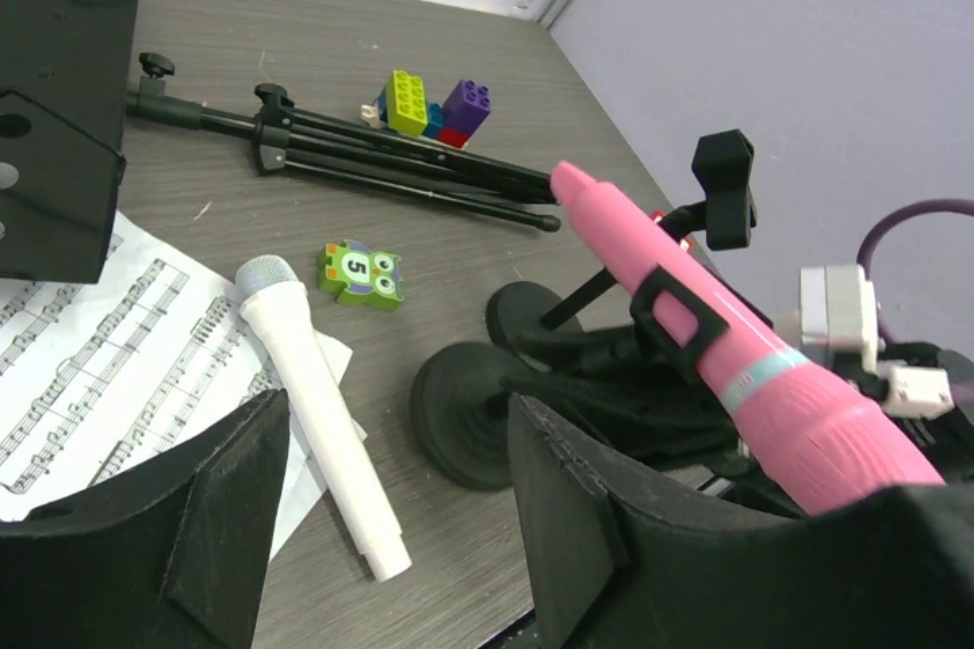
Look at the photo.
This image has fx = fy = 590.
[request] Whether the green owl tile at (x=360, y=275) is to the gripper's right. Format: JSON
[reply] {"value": false}
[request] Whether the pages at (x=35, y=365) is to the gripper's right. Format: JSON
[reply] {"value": false}
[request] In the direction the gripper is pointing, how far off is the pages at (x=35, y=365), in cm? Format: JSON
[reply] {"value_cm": 12.2}
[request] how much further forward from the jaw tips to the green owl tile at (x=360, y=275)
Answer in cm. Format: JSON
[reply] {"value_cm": 25.7}
